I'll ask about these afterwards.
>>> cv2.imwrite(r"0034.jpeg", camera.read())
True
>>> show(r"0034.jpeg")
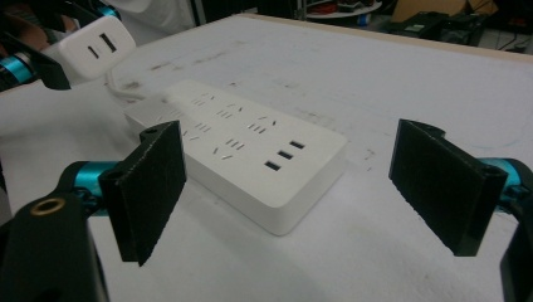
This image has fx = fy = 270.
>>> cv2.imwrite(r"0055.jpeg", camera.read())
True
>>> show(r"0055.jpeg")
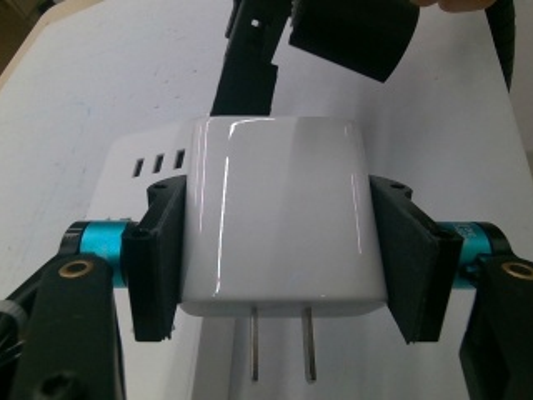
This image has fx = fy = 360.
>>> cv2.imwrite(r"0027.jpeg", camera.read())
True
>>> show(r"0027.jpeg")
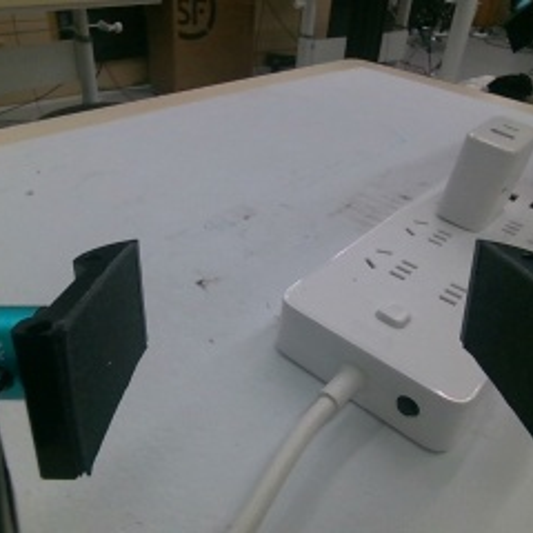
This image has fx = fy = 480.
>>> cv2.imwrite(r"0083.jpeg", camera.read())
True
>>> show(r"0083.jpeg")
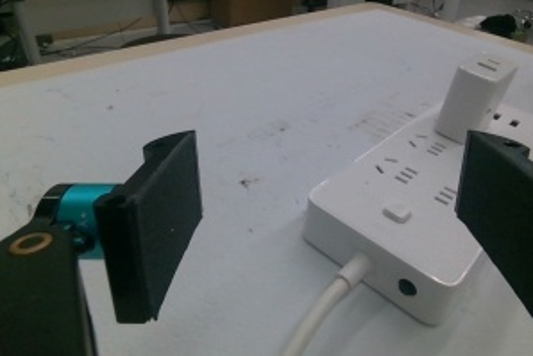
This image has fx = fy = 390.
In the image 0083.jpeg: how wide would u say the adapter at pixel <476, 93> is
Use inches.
1.3 in

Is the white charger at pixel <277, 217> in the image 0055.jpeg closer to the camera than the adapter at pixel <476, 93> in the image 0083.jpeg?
yes

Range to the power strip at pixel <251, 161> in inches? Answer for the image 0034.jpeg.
7.7 in

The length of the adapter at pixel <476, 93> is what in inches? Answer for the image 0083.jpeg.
2.5 in

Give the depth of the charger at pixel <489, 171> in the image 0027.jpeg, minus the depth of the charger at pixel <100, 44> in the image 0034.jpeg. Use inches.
2.8 in

